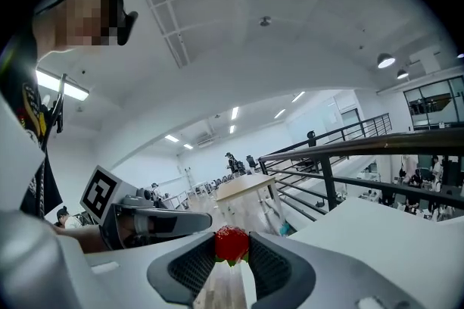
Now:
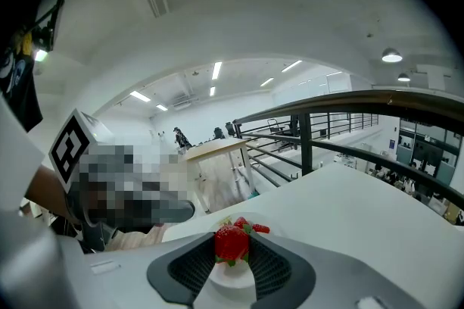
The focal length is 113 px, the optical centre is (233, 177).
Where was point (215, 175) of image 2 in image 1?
[243, 208]
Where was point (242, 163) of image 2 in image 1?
[269, 196]
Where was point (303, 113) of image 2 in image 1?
[323, 156]
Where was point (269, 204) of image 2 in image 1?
[309, 234]
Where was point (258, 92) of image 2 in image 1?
[273, 124]
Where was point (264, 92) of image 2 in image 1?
[279, 123]
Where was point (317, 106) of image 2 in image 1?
[333, 152]
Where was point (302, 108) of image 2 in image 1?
[322, 153]
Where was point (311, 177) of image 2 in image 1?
[335, 212]
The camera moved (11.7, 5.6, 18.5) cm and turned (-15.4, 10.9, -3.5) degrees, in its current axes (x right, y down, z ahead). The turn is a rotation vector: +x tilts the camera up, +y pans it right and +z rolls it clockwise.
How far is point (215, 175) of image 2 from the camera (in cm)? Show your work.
Same point in image 1: (243, 208)
Lens distortion: small
Corrected for the turn = (243, 208) rotated by (15.4, -10.9, 3.5) degrees = (220, 177)
Parallax in x = 220 - 215 = 5 px, too small to triangulate
Depth by eye ≈ 263.6 cm
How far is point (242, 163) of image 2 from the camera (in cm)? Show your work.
Same point in image 1: (269, 196)
Lens distortion: small
Corrected for the turn = (269, 196) rotated by (15.4, -10.9, 3.5) degrees = (246, 167)
Parallax in x = 246 - 242 = 4 px, too small to triangulate
Depth by eye ≈ 236.8 cm
